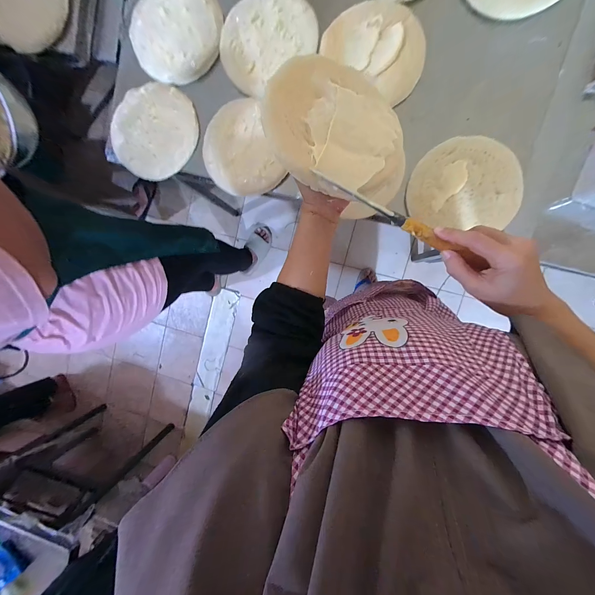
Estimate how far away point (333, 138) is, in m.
0.324
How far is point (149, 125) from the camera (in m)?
0.554
